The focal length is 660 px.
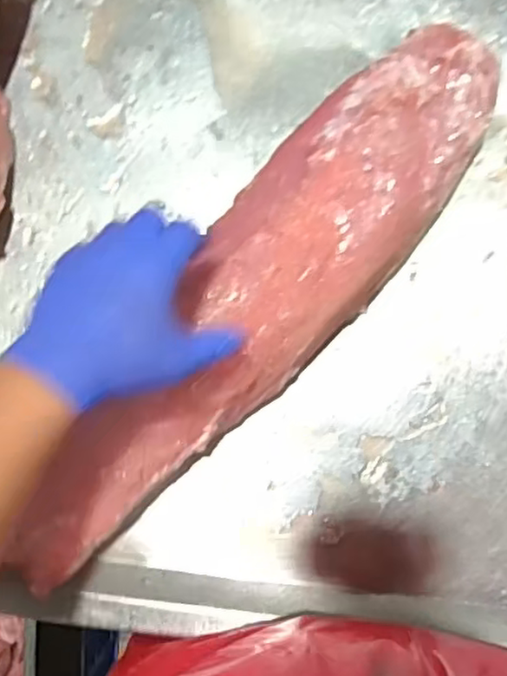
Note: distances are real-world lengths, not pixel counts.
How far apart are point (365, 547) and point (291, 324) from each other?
0.20 metres

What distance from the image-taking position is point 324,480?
0.54m

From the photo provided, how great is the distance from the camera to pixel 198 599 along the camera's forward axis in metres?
0.52

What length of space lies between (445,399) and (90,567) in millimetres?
320

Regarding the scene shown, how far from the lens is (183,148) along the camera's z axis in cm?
57.4

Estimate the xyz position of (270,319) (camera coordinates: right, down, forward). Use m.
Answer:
(0.012, -0.010, 0.486)

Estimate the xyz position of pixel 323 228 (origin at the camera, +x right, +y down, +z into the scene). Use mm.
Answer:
(50, -75, 492)

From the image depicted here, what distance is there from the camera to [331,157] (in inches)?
19.77

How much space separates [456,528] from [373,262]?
0.736 ft

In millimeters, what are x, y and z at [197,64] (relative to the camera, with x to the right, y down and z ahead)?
(-47, -220, 580)

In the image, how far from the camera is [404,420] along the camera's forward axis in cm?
53.8

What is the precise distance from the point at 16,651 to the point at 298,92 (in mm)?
842

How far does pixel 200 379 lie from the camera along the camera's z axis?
479mm

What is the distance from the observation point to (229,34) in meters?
0.58

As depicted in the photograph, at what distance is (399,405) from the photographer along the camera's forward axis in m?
0.54

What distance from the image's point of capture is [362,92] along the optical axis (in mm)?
505

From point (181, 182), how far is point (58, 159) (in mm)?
108
